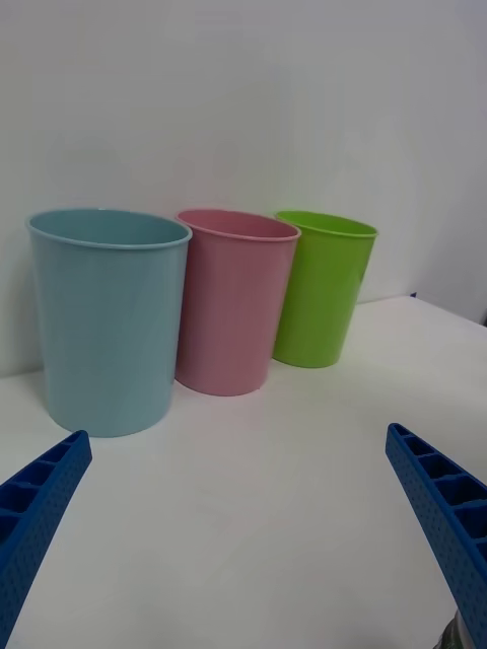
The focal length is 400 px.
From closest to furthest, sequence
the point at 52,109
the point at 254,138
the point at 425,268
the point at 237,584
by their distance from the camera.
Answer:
1. the point at 237,584
2. the point at 52,109
3. the point at 254,138
4. the point at 425,268

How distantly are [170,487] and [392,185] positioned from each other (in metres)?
0.725

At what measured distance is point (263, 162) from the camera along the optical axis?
1.976ft

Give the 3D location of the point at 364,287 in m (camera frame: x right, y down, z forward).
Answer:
(0.292, -0.093, 0.947)

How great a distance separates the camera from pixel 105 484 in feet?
1.303

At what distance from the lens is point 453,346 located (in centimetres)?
83.0

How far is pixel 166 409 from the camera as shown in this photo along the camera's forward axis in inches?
19.94

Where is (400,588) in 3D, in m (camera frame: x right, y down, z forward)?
(0.132, 0.219, 0.330)

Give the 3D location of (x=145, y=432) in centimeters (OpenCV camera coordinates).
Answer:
(-11.5, 12.6, 47.3)

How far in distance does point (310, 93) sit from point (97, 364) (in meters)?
0.500

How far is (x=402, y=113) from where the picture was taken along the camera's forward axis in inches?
28.86

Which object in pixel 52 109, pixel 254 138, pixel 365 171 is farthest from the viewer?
pixel 365 171

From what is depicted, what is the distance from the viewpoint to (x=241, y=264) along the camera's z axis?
473 millimetres

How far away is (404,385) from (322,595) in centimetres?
40.9

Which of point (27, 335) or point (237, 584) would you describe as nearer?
point (237, 584)

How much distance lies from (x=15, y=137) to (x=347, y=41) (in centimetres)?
49.3

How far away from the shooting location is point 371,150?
0.730 metres

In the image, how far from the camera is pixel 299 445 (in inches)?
19.13

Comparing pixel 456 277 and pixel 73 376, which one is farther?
pixel 456 277

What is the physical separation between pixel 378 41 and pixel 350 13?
0.252 feet

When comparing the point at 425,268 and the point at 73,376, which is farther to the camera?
the point at 425,268

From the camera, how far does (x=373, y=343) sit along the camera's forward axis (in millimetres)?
785

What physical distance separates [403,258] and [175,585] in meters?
0.895
